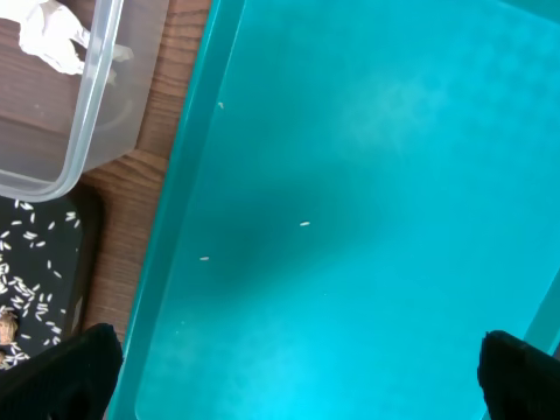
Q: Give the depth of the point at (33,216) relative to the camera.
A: roughly 265mm
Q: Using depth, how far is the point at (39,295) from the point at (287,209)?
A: roughly 189mm
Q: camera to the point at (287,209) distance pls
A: roughly 261mm
